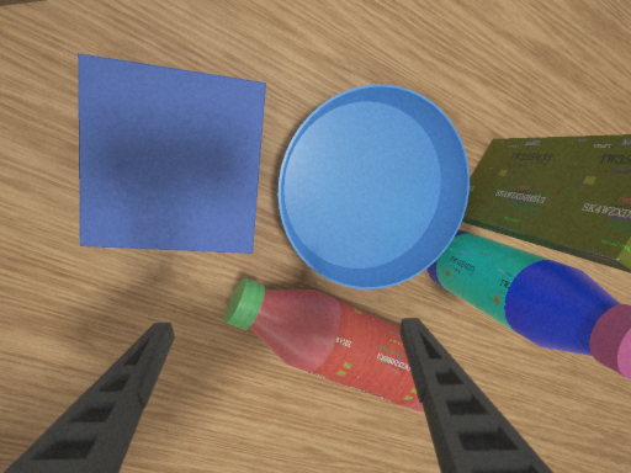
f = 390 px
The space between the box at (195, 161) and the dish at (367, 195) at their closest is 0.012 m.
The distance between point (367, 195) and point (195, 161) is 0.119 m.
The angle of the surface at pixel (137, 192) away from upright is 90°.
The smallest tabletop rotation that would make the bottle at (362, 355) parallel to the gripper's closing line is 29°.
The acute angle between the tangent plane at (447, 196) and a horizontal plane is 72°.
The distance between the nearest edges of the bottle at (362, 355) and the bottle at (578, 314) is 0.038 m.
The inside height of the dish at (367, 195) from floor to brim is 0.023 m.
